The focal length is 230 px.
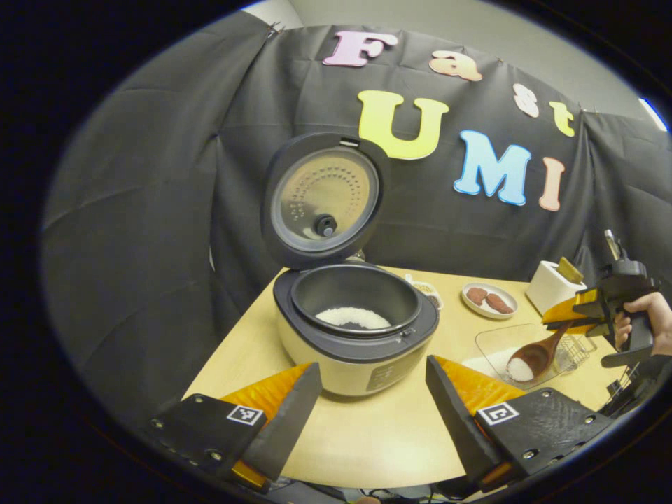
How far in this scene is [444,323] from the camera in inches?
20.17

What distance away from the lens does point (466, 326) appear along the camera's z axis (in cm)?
49.8

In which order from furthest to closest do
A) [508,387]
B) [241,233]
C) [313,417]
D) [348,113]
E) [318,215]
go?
[241,233], [348,113], [318,215], [313,417], [508,387]

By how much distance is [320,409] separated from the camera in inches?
10.55

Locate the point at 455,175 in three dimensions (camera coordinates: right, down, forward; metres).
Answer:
(0.442, -0.341, 0.719)

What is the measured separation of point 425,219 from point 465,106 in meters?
0.584

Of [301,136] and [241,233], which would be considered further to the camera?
[241,233]

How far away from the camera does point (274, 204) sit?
0.331 metres

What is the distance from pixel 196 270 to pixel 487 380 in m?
0.885

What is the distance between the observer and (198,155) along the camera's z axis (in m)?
0.631

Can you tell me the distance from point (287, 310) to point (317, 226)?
0.178m

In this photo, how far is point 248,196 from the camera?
31.57 inches

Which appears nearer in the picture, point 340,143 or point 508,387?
point 508,387

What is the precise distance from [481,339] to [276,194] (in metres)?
0.585

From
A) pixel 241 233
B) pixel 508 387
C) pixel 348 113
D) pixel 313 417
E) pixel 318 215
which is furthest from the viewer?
pixel 241 233

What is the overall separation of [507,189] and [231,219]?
115.1 centimetres

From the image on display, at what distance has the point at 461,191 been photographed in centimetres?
73.9

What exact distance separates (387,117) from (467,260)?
2.458 feet

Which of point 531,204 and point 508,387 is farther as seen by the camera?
point 531,204

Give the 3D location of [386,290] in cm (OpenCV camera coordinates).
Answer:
(10.0, 8.7, 43.1)

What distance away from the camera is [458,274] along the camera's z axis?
0.876 meters

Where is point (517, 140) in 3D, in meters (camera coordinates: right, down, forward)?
(0.746, -0.571, 0.604)

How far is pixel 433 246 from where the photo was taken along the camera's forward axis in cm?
84.0
